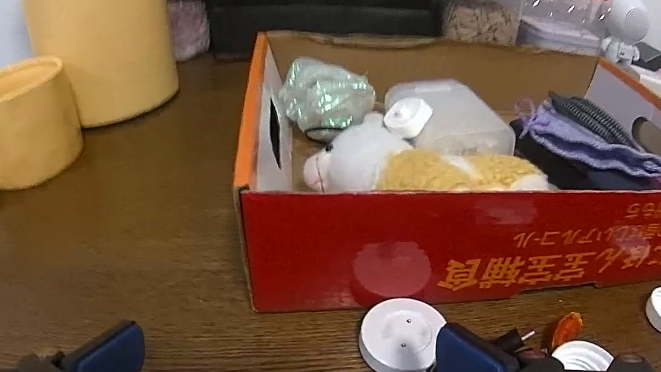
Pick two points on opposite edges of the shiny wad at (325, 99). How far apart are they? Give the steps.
Actual span ≈ 5.6 cm
Endpoints: (311, 137), (339, 66)
Span in pixels = sqrt((339 - 311)^2 + (137 - 66)^2) = 76 px
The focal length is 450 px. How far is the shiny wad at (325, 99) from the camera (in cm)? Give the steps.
Distance from the camera = focal length * actual span / span in pixels = 450 * 5.6 / 76 = 33.2 cm
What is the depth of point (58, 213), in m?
0.282
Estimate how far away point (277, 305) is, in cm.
20.9
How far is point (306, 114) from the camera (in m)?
0.315
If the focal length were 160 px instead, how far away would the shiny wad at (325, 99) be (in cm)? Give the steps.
Distance from the camera = focal length * actual span / span in pixels = 160 * 5.6 / 76 = 11.8 cm
